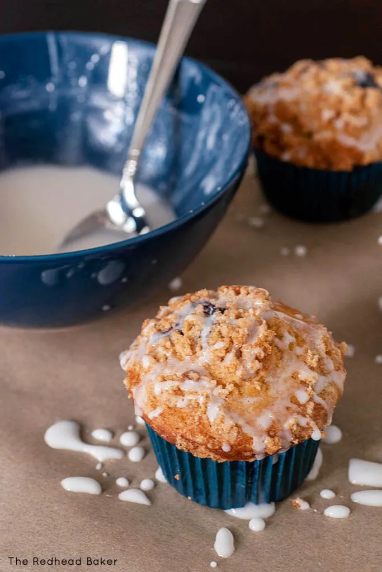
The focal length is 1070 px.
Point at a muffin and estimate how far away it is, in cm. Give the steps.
Location: (234, 394)
Opposite edges: (204, 291), (264, 500)
Apparent size = √((264 - 204)² + (500 - 291)²) = 217 px
Physical size ≈ 7.5 cm
Depth = focal length × physical size / apparent size = 1070 × 7.5 / 217 = 37.0 cm
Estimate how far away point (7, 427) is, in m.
0.408
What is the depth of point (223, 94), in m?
0.478
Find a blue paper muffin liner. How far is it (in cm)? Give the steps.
Location: (234, 475)
Opposite edges: (163, 473), (306, 476)
Apparent size = √((306 - 163)² + (476 - 473)²) = 143 px
Physical size ≈ 5.0 cm
Depth = focal length × physical size / apparent size = 1070 × 5.0 / 143 = 37.4 cm
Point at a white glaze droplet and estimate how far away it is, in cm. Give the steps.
Location: (75, 442)
Opposite edges: (46, 429), (121, 458)
Apparent size = √((121 - 46)² + (458 - 429)²) = 80 px
Physical size ≈ 3.0 cm
Depth = focal length × physical size / apparent size = 1070 × 3.0 / 80 = 40.1 cm
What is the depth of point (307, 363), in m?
0.368
